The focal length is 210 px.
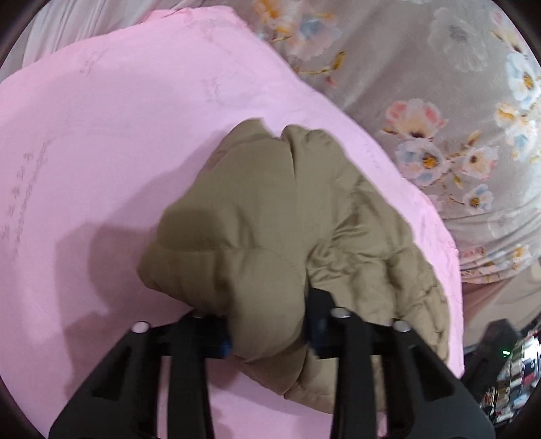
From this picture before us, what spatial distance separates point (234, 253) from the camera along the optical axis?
0.08 m

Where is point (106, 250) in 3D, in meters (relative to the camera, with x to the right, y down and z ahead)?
(-0.117, 0.021, 0.113)

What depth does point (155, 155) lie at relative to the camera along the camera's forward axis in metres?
0.17

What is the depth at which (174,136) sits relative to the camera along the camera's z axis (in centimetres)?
18.7

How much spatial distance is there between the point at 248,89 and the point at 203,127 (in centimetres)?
16.6

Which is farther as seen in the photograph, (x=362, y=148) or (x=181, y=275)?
(x=362, y=148)

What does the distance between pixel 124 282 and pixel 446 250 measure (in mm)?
1064

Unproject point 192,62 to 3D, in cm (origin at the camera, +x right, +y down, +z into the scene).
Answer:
(-13.1, -26.5, 25.7)

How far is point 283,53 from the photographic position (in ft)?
1.63

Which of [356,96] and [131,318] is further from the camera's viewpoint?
[356,96]

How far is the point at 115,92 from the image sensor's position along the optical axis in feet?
0.52

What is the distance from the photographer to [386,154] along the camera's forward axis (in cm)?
64.3

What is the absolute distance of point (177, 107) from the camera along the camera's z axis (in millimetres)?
205

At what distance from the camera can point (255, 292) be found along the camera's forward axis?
7.6 centimetres

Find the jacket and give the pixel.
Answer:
[271, 216]

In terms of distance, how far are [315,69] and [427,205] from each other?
0.67m

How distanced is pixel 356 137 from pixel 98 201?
58.2 centimetres

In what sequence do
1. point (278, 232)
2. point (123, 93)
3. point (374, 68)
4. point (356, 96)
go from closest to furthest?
1. point (278, 232)
2. point (123, 93)
3. point (374, 68)
4. point (356, 96)
